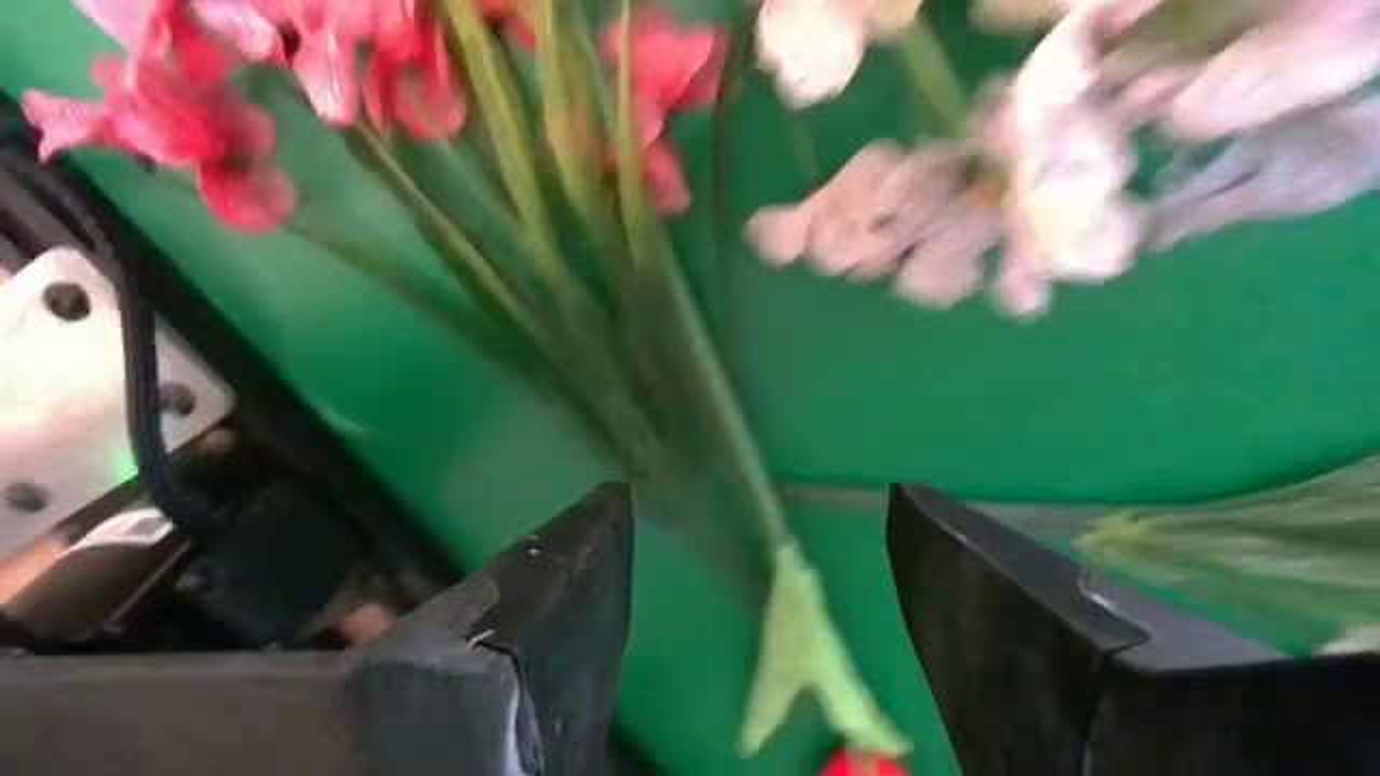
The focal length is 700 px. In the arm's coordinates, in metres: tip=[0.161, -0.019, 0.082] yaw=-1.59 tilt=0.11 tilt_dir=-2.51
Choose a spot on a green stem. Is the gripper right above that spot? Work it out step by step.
Green stem: at (803, 645)
Spot straight below the gripper: (713, 324)
Error right in the image ≈ 0.029 m
Error up in the image ≈ -0.106 m
Image right, in the arm's axes = (cos(yaw), sin(yaw)) = (cos(-1.59), sin(-1.59)) = (-0.019, -1.000)
Image up, in the arm's axes = (-sin(yaw), cos(yaw)) = (1.000, -0.019)
Move = error right × image right + error up × image up = 0.029 × (-0.019, -1.000) + (-0.106) × (1.000, -0.019) = (-0.107, -0.027) m
Goal = tip + move = (0.161, -0.019) + (-0.107, -0.027) = (0.054, -0.046) m
Distance to move = √((-0.107)² + (-0.027)²) = 0.110 m
Lined up (within 0.02 m)? 0.110 ≥ 0.02, so no
